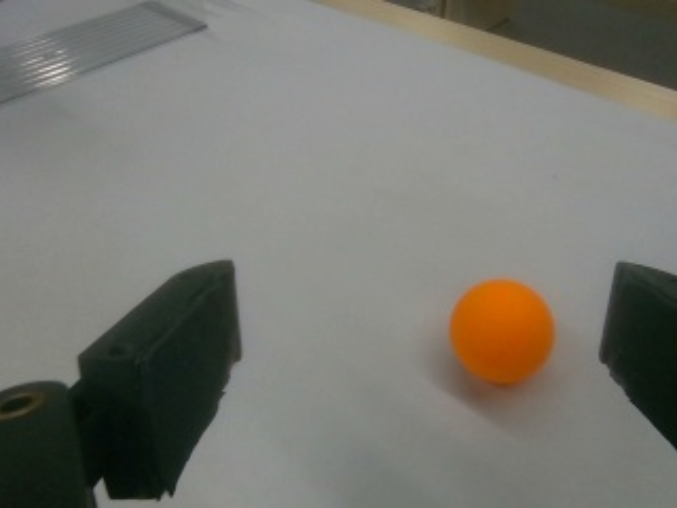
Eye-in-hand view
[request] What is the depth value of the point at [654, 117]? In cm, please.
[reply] 31.5 centimeters
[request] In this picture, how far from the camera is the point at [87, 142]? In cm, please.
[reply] 31.6 centimeters
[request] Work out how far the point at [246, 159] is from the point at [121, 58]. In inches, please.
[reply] 7.3 inches
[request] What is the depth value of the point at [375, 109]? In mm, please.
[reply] 333 millimeters
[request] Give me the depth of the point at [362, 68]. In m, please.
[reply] 0.377 meters
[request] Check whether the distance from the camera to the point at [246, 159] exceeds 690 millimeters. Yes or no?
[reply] no
